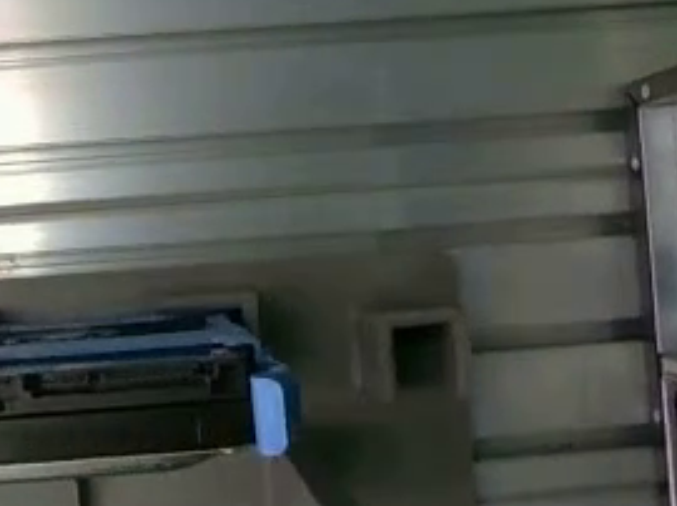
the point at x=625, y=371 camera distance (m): 0.396
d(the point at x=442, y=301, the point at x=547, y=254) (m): 0.045
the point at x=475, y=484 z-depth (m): 0.386
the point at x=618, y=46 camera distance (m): 0.395
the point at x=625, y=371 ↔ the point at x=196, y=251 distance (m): 0.167
